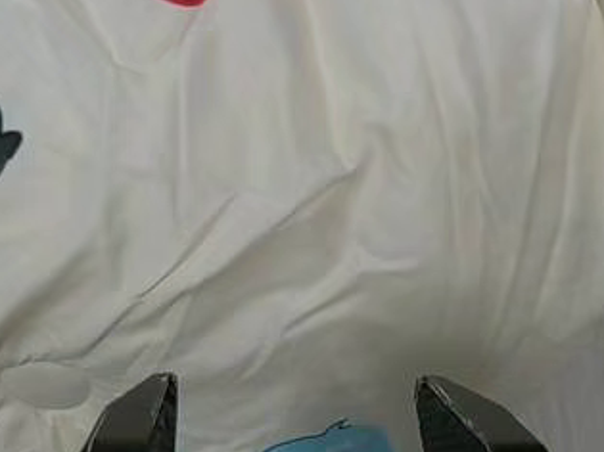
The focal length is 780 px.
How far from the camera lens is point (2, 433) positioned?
323 mm

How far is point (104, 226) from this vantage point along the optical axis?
277mm

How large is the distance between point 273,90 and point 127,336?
10.4 centimetres

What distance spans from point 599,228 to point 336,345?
0.12 m

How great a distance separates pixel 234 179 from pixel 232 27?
0.180 feet

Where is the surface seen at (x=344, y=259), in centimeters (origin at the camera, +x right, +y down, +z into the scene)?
(1.6, 1.3, 29.5)

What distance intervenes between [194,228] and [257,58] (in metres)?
0.07

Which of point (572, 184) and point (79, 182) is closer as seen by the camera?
point (79, 182)

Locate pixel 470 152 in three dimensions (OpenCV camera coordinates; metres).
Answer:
(0.061, -0.026, 0.296)

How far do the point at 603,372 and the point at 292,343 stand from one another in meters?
0.51

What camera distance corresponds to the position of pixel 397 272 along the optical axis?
30.1 centimetres

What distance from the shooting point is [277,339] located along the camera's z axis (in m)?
0.30

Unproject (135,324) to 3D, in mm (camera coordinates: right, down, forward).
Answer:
(-62, 37, 288)

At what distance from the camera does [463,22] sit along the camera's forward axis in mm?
293

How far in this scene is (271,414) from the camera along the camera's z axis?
13.18 inches

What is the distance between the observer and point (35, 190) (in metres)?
0.28

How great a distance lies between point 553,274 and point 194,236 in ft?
0.49

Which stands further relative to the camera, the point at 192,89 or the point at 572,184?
the point at 572,184

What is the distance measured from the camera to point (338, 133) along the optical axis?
0.29 meters

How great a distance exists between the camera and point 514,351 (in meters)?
0.34

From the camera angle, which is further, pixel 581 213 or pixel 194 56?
pixel 581 213
